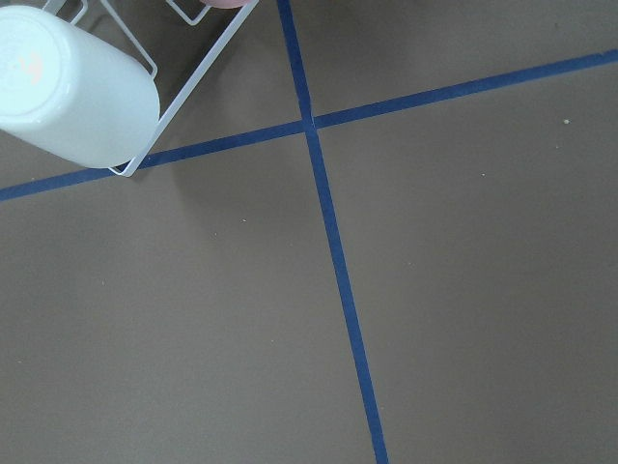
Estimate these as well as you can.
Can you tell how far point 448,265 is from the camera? Relative to the camera, point 448,265 sits at a depth of 0.355 m.
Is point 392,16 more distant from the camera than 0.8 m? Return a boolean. False
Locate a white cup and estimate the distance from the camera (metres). 67,87, 0.198 m
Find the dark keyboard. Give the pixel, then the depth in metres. I don't see the dark keyboard anywhere in the frame.
